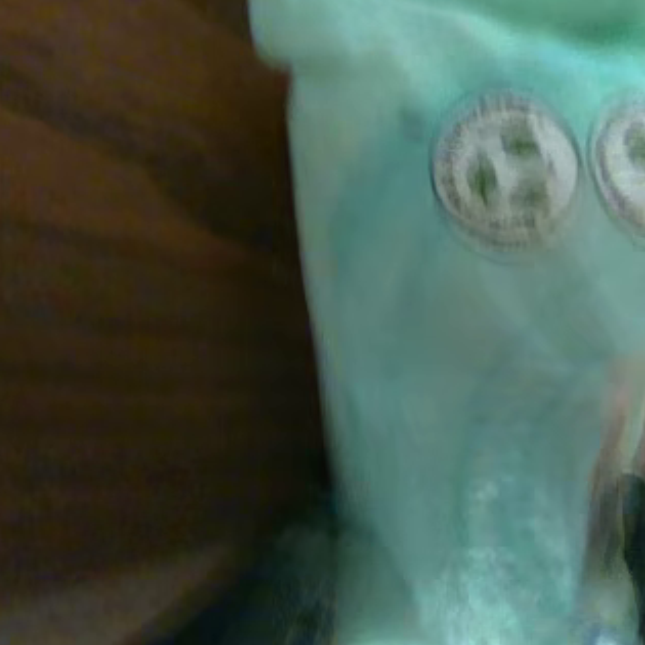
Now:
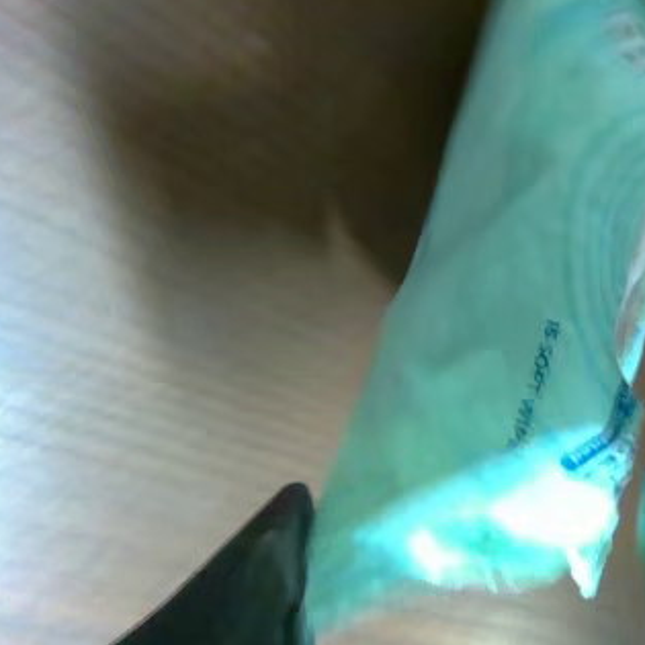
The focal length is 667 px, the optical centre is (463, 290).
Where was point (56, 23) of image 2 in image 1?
out of view
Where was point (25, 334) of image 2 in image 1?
out of view
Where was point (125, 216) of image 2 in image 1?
out of view
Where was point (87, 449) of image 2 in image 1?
out of view
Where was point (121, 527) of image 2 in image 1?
out of view
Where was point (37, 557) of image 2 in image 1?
out of view
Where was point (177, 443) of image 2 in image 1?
out of view
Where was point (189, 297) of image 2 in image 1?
out of view
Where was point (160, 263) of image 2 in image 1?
out of view
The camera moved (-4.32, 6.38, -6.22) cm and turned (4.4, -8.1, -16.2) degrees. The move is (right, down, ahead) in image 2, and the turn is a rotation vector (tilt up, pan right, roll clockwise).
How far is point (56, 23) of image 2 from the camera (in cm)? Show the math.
In image 1: out of view, so can't triangulate
Depth ≈ 10.1 cm
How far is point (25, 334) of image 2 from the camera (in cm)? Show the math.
In image 1: out of view, so can't triangulate
Depth ≈ 11.3 cm
